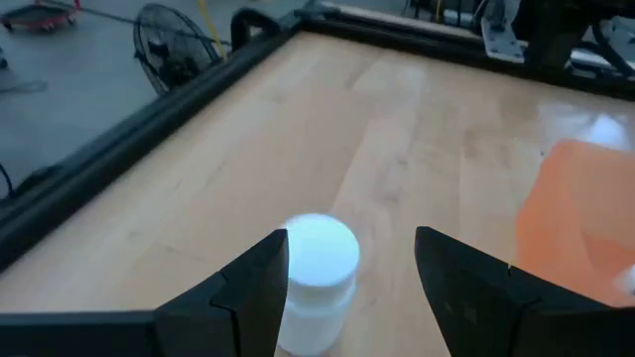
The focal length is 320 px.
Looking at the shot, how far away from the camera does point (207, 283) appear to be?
6.9 cm

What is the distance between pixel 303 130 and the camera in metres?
0.312

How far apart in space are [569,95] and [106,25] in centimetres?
324.5

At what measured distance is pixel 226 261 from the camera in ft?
0.659

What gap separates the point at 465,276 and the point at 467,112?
336mm

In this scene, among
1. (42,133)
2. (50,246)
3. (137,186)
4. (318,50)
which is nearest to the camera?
(50,246)

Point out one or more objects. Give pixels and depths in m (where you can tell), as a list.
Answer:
- white pill bottle [317, 273]: 0.122 m
- basket [586, 228]

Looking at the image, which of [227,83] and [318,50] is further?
[318,50]

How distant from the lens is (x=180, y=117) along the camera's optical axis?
296 millimetres

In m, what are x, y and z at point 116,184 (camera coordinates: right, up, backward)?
(-0.153, -0.002, -0.240)

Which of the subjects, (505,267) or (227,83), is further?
(227,83)

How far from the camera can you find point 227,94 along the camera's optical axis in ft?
1.140

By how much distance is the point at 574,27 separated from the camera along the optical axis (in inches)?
16.07

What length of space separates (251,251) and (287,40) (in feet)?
1.458

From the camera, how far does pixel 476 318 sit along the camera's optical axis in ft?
0.235

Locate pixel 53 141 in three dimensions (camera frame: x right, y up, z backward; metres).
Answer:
(-1.305, 0.198, -1.552)

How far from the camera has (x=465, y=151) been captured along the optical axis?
31.0 centimetres

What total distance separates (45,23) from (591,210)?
337.9 cm
